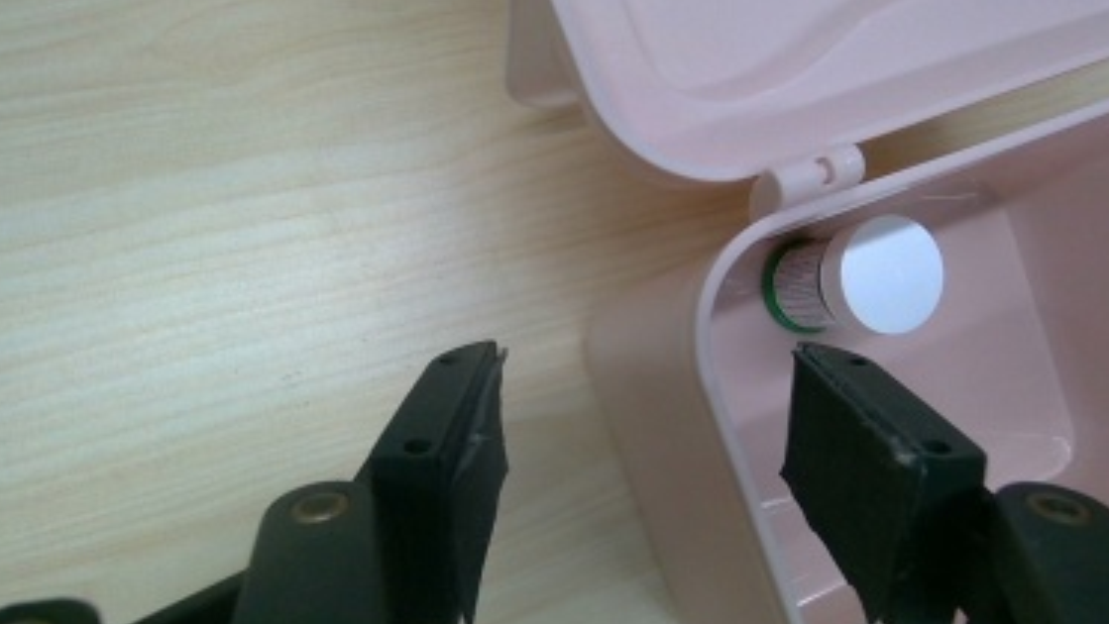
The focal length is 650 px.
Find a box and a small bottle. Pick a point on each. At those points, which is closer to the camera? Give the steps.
Box: pixel (738, 87), depth ≈ 15.4 cm
Small bottle: pixel (857, 280), depth ≈ 21.0 cm
Comparison: 15.4 < 21.0
Answer: box
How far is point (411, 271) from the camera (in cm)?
23.5
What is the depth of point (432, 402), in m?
0.085
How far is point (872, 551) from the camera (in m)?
0.080
